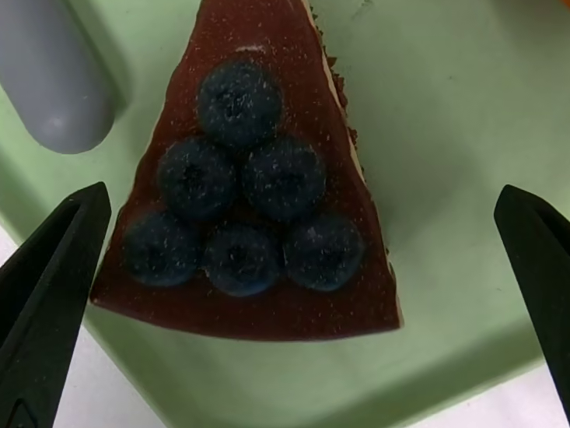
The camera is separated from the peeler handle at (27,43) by 12.1 cm.
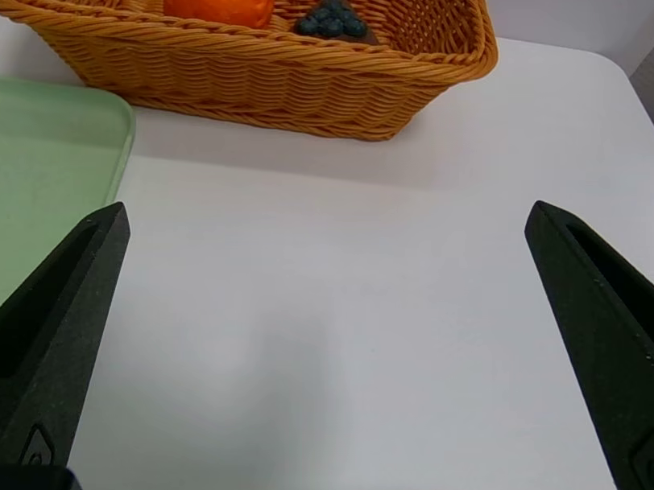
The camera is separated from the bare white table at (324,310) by 29.0 cm.
